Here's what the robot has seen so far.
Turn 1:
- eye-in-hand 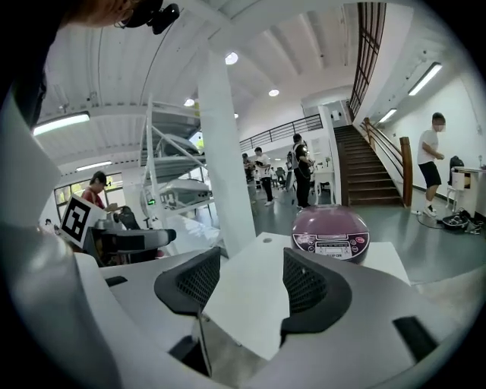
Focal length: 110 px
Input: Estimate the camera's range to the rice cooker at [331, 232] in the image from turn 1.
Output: 0.9 ft.
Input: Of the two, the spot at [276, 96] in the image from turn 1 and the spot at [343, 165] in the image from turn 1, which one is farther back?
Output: The spot at [276, 96] in the image from turn 1.
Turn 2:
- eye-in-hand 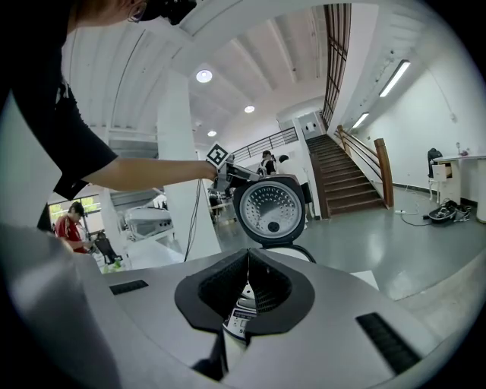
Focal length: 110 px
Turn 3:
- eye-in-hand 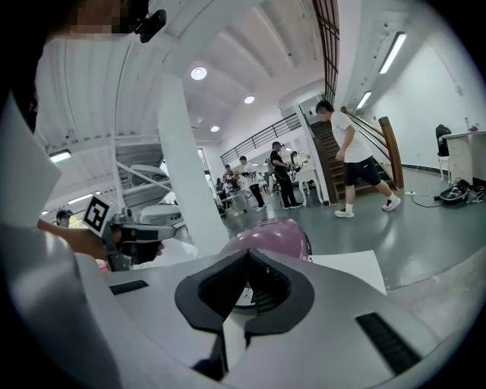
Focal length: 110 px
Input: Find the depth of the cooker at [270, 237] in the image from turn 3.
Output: 1.0 ft.
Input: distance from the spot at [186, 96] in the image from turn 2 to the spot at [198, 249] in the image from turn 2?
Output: 4.7 ft.
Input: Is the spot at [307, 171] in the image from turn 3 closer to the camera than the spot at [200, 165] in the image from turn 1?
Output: No.
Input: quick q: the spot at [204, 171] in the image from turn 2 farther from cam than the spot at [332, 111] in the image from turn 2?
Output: No.
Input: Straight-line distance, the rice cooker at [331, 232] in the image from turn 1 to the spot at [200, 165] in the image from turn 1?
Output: 3.3 ft.
